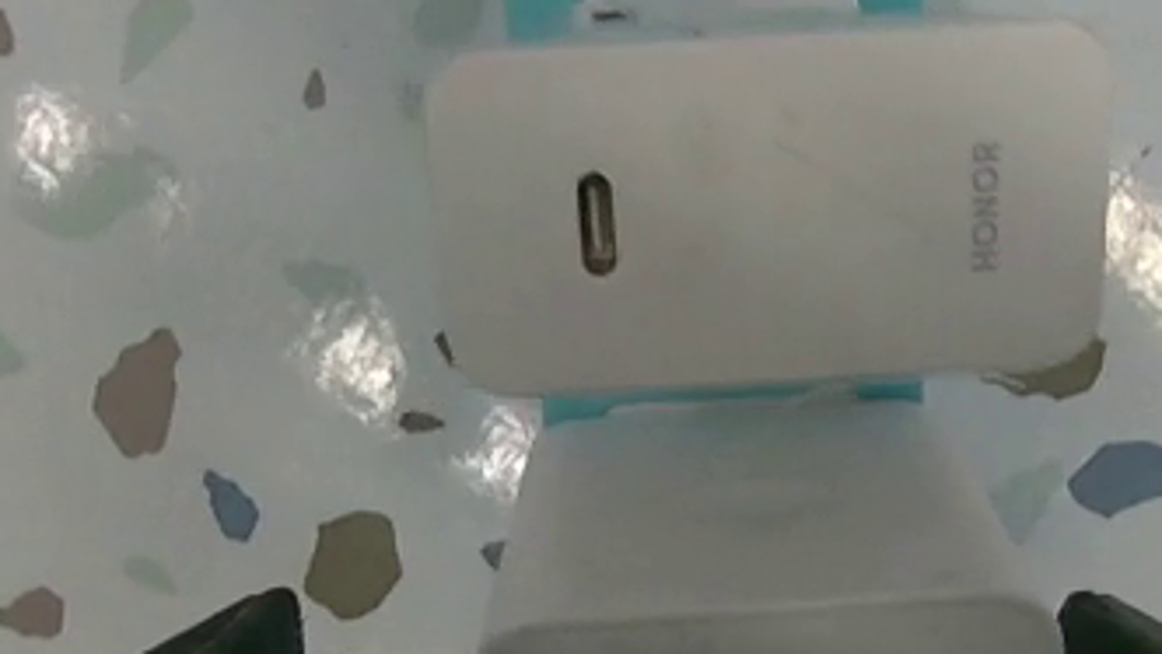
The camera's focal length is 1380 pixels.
For my lab report, what is the width of the white plug block @ (845, 204), in mm? Just the number.
=> 28
Next: overall length of the white plug block @ (845, 204). Use mm. Just the number.
=> 54
